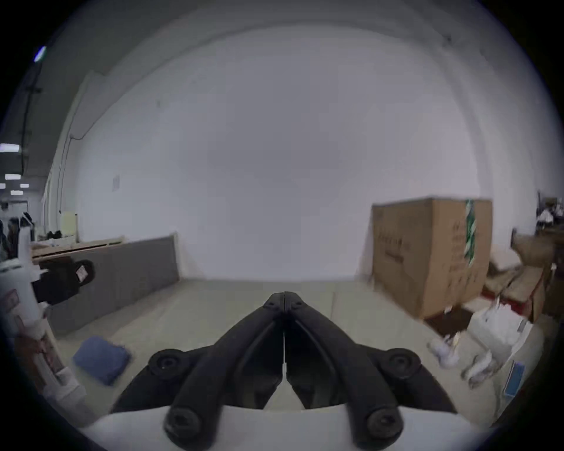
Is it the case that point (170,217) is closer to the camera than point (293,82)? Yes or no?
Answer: no
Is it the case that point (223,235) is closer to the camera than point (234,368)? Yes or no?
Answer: no
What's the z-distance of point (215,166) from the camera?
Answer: I'd say 115.4 cm.
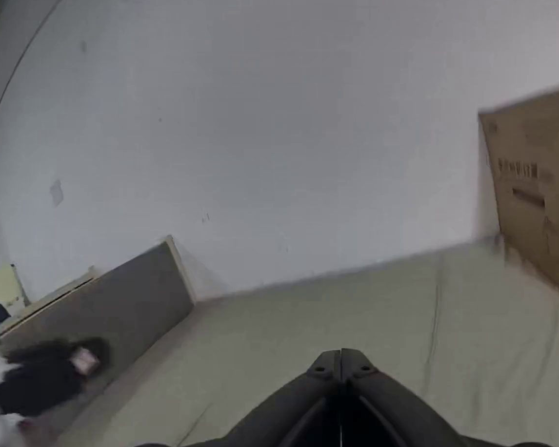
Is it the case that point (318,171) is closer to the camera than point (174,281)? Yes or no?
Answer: yes
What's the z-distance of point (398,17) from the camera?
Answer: I'd say 82.1 cm.
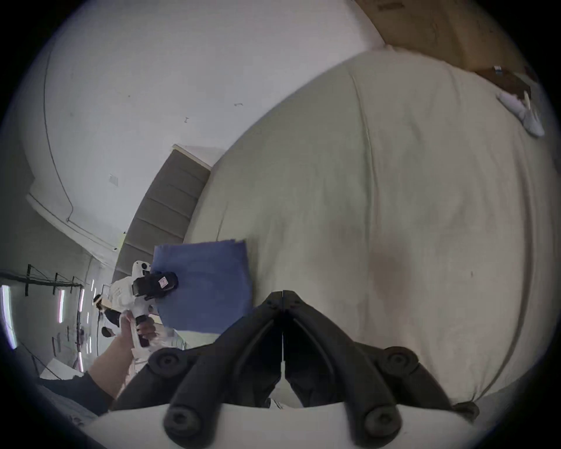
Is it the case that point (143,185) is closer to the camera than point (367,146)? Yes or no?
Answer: no
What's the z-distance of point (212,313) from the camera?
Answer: I'd say 28.9 cm.
